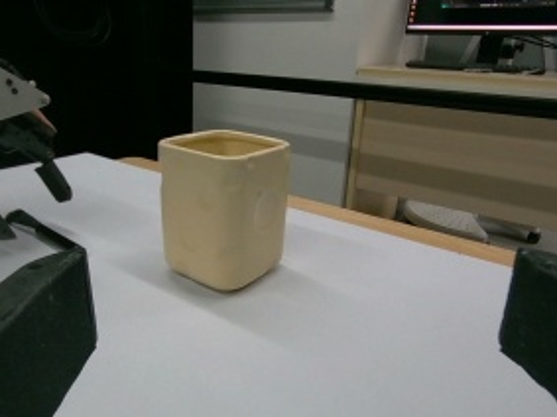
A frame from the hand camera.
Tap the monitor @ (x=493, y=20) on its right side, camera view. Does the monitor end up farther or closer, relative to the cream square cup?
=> closer
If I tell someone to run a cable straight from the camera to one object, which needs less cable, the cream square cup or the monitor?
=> the cream square cup
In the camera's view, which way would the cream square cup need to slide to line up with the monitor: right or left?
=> right
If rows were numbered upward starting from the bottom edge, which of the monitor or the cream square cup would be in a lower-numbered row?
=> the cream square cup
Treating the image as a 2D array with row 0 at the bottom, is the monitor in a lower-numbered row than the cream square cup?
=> no
